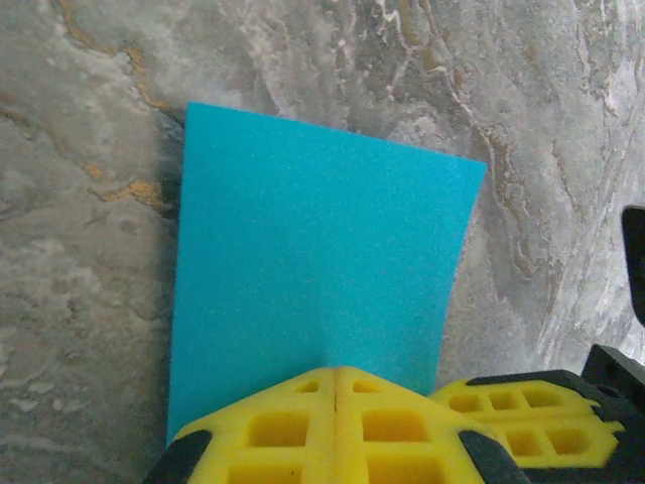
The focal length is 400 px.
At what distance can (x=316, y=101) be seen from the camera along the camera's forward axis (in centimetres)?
8.5

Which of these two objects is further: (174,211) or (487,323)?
(487,323)

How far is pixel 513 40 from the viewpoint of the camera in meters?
0.13

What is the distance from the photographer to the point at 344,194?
3.62 inches

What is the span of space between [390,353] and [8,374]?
9.1 centimetres

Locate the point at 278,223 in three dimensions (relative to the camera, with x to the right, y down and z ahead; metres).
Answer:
(-0.010, -0.004, 0.081)

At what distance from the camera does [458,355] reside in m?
0.15

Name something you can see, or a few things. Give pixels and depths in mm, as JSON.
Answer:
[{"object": "tabletop", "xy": [81, 281], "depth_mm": 62}]

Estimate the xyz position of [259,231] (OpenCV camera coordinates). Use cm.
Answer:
(-1.4, -0.2, 7.9)

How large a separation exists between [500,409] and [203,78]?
0.13 m

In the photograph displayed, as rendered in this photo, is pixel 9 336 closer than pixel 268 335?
Yes

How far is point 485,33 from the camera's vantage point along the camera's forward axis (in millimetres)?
121

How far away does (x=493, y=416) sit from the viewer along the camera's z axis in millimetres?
118

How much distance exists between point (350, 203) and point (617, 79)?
20.9cm

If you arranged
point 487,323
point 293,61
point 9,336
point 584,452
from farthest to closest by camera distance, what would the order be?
point 487,323
point 584,452
point 293,61
point 9,336

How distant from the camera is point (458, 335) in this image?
147 mm

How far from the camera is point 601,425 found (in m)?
0.11

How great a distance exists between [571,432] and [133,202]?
0.12 metres
